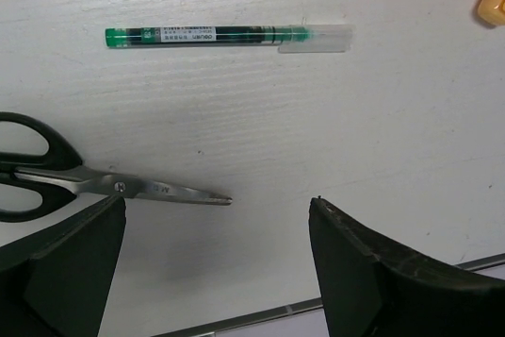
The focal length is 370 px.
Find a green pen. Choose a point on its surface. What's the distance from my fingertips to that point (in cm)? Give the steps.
Where the fingertips would meet: pixel (215, 205), depth: about 14.9 cm
Green pen: pixel (293, 38), depth: about 21.2 cm
Ahead = object depth - fingertip depth = 21.2 - 14.9 = 6.3 cm
Right of the fingertips: about 4.3 cm
Down from the fingertips: about -8.9 cm
Total distance = sqrt(ahead^2 + right^2 + down^2) = sqrt(6.3^2 + 4.3^2 + (-8.9)^2) = 11.7 cm
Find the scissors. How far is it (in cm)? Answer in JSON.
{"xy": [57, 175], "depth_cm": 21.2}
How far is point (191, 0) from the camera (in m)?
0.20
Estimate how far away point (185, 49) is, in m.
0.21
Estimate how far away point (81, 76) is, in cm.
20.4
